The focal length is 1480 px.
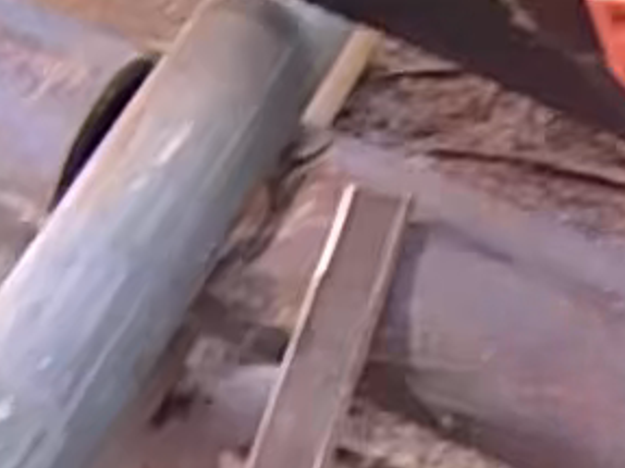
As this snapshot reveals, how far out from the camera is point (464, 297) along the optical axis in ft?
1.78

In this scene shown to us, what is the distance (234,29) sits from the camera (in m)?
0.56

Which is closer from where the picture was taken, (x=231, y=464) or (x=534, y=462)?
(x=534, y=462)

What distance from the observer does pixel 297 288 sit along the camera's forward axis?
1.847ft

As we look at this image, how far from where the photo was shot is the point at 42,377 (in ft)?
1.60

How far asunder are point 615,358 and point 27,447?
0.21 m

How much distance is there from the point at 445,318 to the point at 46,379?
14.5 centimetres

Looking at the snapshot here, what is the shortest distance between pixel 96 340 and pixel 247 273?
79 mm

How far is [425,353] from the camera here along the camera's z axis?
55.3 cm

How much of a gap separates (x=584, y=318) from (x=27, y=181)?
22.1cm

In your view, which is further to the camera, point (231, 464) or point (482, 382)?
point (231, 464)

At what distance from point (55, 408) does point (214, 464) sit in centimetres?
19.2

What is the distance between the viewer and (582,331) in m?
0.54

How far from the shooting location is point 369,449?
69.7cm

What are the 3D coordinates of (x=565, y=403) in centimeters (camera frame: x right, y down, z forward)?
(9.4, 6.3, 54.8)

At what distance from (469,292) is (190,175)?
11.0 cm

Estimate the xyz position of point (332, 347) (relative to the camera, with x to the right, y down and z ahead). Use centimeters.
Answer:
(0.7, 4.1, 54.1)

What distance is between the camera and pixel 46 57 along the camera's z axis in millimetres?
595

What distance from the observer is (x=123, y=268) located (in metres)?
0.52

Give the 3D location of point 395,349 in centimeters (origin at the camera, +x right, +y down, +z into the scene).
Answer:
(3.1, 4.4, 56.0)

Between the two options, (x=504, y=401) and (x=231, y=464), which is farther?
(x=231, y=464)
